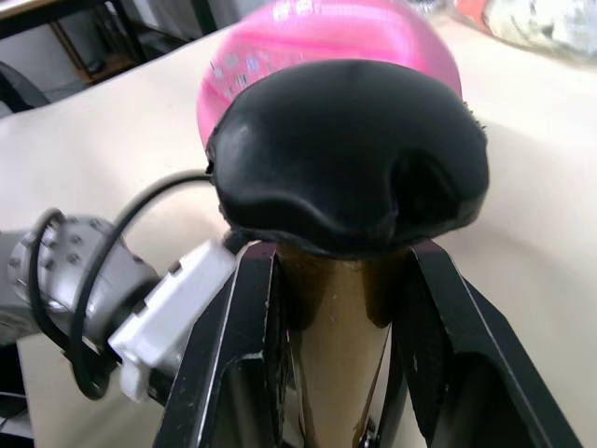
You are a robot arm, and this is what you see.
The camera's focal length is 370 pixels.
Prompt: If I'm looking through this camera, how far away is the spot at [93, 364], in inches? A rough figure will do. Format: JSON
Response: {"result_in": 7}

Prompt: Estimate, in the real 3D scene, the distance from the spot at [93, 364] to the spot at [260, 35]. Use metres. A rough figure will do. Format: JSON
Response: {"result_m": 0.20}

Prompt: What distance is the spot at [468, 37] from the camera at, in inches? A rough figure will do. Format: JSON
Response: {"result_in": 19}

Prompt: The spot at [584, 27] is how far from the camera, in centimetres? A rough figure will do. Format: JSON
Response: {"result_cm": 39}

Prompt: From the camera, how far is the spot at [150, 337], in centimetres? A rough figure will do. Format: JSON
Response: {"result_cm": 13}

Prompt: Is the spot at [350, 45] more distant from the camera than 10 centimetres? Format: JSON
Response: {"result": true}

